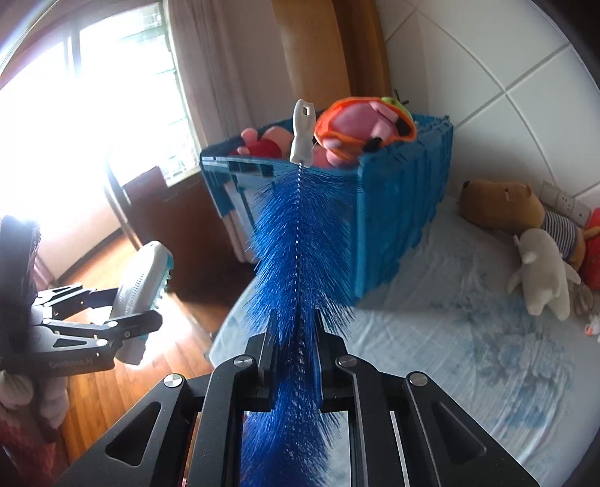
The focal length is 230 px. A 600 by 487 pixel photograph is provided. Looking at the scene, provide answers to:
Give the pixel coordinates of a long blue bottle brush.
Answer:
[300,244]

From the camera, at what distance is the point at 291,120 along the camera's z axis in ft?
1.91

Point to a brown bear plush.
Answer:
[503, 210]

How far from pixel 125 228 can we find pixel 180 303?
2.300 feet

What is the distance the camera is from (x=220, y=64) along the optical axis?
3.279 feet

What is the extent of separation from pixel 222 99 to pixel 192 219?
825 millimetres

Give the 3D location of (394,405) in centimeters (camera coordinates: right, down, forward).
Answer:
(3.4, 5.2, 6.1)

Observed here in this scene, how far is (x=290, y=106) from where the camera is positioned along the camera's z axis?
43.26 inches

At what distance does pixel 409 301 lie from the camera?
0.43 meters

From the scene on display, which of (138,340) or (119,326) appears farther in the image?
(138,340)

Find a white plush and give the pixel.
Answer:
(544, 274)

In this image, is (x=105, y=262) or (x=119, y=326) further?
(x=105, y=262)

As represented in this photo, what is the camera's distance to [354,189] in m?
0.23

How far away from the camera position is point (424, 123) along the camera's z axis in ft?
1.79

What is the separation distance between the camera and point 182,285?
5.228 ft

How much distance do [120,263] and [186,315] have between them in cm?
156.8

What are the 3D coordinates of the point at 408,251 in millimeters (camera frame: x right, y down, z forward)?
(286, -9, 531)

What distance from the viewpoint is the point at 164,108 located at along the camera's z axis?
1.13 m

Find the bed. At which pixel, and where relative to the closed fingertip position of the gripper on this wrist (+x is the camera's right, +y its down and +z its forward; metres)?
(450, 356), offset (0.277, 0.145, 0.185)

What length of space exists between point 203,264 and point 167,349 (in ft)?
2.29

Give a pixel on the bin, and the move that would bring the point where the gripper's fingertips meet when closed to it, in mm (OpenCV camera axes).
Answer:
(398, 225), offset (149, -80, 183)
